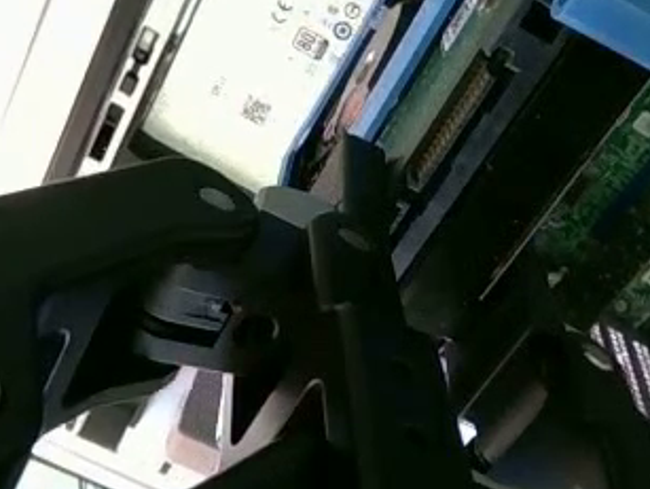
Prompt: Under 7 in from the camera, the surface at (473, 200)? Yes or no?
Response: Yes

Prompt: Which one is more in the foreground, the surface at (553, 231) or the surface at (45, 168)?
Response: The surface at (45, 168)

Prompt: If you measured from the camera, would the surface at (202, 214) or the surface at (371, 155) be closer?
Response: The surface at (202, 214)

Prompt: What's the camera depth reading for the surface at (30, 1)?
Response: 19.0 in

